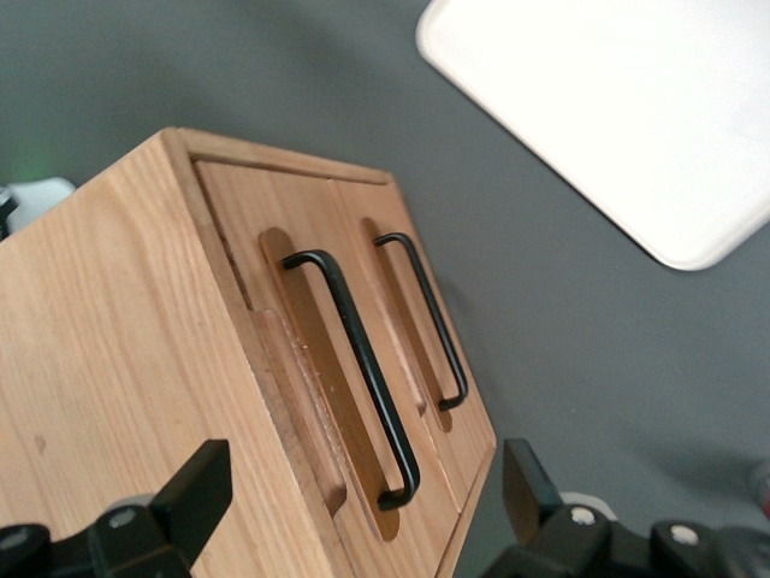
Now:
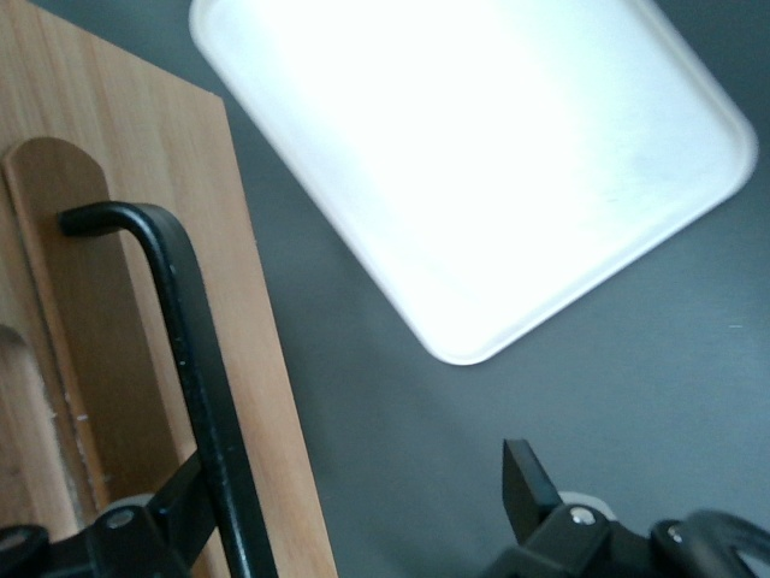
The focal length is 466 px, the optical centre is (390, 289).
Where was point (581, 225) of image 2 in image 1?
out of view
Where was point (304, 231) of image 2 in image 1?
[533, 185]
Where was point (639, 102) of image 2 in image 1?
out of view
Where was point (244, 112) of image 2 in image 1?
[470, 98]
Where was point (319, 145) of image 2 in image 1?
[539, 111]
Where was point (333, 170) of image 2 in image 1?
[554, 129]
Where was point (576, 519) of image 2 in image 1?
on the gripper
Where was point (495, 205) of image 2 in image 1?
[709, 128]
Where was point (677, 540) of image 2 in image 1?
on the gripper
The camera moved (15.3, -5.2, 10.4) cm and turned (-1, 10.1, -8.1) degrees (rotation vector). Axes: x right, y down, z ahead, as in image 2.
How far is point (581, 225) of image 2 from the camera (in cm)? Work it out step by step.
In image 1: out of view, so can't triangulate
Depth by eye ≈ 35.3 cm
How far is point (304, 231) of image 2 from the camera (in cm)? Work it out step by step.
In image 1: (533, 185)
Lens distortion: small
With the camera's turn undone = (533, 185) rotated by (1, -10.1, 8.1) degrees = (461, 196)
Disparity in x = 461 − 304 = 157 px
Pixels from centre = 461 − 390 = 71 px
Depth = (focal length × move right − pixels from centre × move ahead) ÷ disparity = (466 × 15.3 − 71 × 10.4) ÷ 157 = (7129.8 − 738.4) ÷ 157 = 6391.4 ÷ 157 = 40.7 cm
